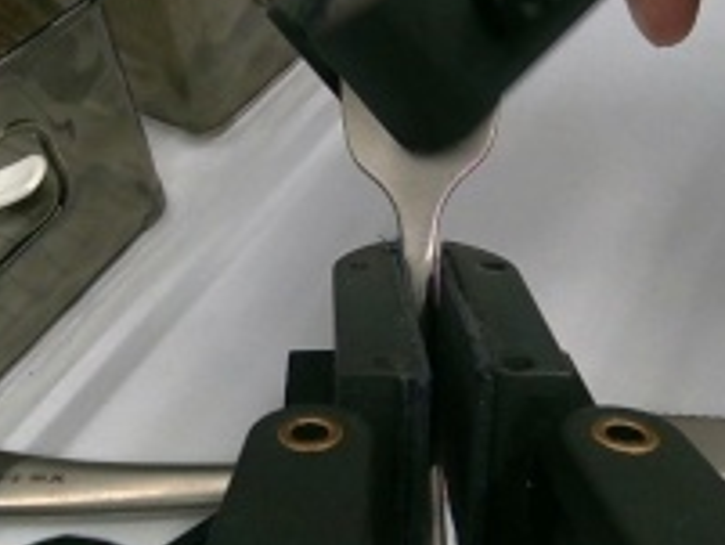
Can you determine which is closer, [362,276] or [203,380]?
[362,276]

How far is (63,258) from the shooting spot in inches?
8.29

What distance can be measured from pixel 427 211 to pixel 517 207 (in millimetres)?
146

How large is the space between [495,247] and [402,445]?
0.517 ft

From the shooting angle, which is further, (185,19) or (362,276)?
(185,19)

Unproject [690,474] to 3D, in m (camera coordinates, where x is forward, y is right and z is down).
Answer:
(0.065, 0.027, 0.017)

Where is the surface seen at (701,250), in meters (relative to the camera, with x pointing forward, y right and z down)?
(0.225, 0.097, -0.006)

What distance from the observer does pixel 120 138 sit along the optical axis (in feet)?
0.698

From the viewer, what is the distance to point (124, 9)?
23.1 centimetres

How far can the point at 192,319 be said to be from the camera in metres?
0.218

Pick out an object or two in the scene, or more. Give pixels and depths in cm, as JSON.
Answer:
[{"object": "steel knife", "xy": [110, 478], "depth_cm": 18.4}, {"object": "steel fork", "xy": [416, 189], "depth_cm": 9.8}]

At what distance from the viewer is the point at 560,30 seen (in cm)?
8.9

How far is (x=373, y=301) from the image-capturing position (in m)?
0.091

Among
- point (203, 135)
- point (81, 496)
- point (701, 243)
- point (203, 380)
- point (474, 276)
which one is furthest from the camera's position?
point (203, 135)

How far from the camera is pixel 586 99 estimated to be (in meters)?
0.268

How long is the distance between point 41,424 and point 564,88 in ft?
0.648

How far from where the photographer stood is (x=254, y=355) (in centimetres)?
21.0
